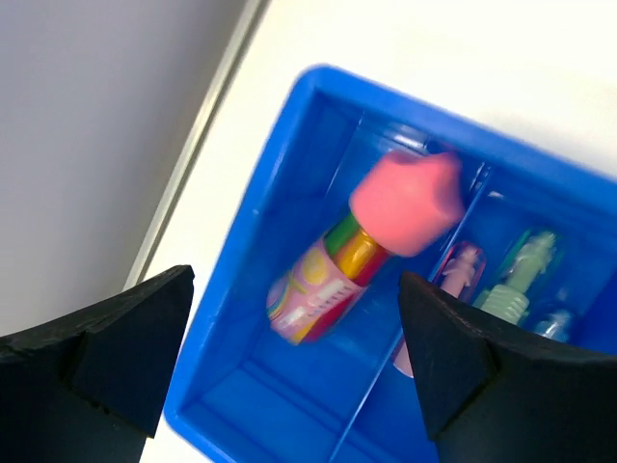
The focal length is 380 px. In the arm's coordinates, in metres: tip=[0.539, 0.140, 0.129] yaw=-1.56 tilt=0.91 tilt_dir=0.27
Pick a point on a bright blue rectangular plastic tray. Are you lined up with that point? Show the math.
Bright blue rectangular plastic tray: at (254, 397)
Going straight down, the gripper lands at: (329, 265)
Gap right in the picture ≈ -0.053 m
Gap up in the picture ≈ -0.087 m
Picture right, in the arm's axes = (cos(yaw), sin(yaw)) = (cos(-1.56), sin(-1.56)) = (0.011, -1.000)
Picture up, in the arm's axes = (-sin(yaw), cos(yaw)) = (1.000, 0.011)
Move = gap right · picture right + gap up · picture up = -0.053 · (0.011, -1.000) + (-0.087) · (1.000, 0.011) = (-0.088, 0.052) m
Goal = tip + move = (0.539, 0.140) + (-0.088, 0.052) = (0.451, 0.192) m
Distance to move = √((-0.088)² + 0.052²) = 0.102 m
Lined up (within 0.02 m)? 0.102 ≥ 0.02, so no
